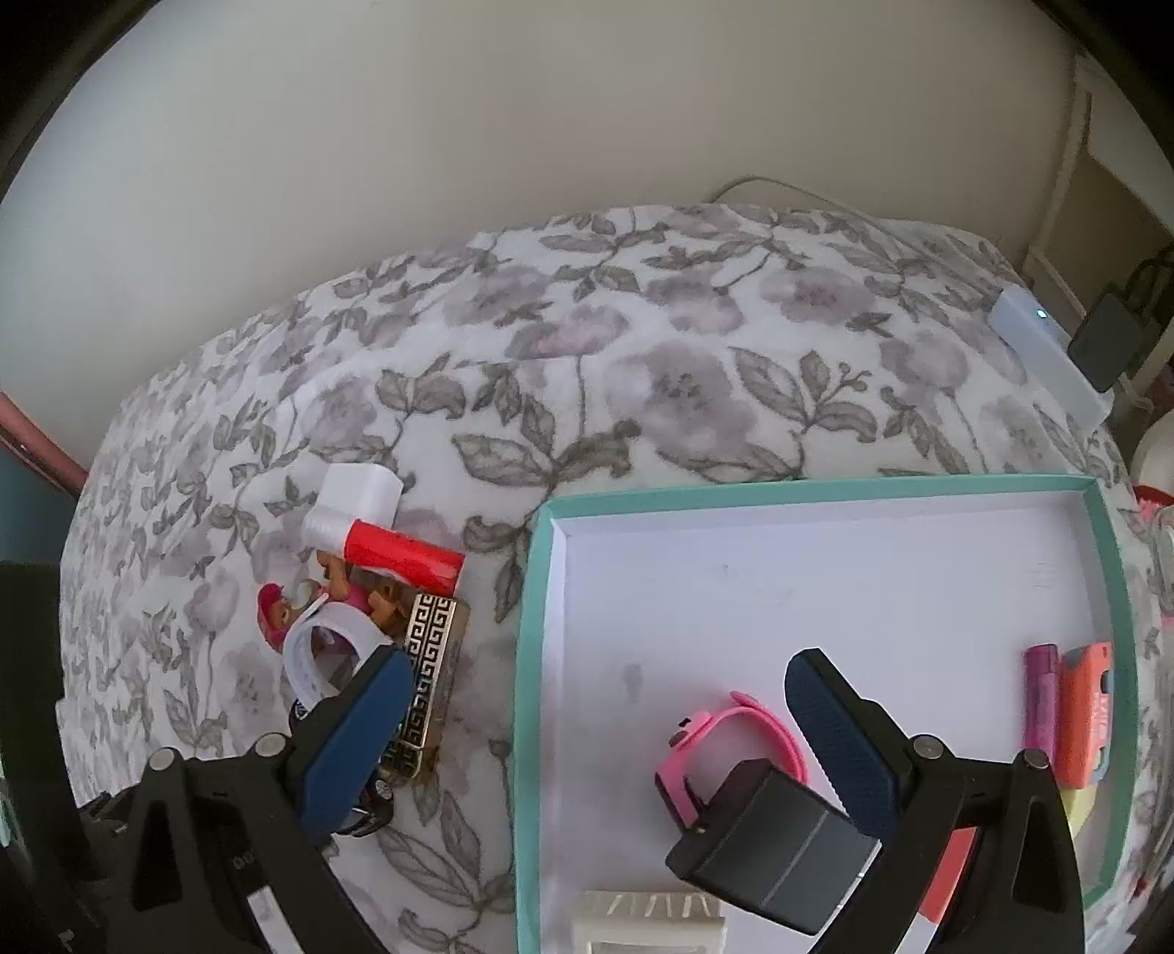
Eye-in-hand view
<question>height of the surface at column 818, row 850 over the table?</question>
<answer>around 5.0 centimeters</answer>
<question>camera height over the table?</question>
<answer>around 17.8 centimeters</answer>
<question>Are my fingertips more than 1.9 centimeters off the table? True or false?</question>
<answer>true</answer>
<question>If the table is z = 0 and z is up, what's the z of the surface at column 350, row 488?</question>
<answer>around 2.6 centimeters</answer>
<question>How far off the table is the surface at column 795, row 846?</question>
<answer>around 5.1 centimeters</answer>
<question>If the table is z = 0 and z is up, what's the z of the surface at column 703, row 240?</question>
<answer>around 0.0 centimeters</answer>
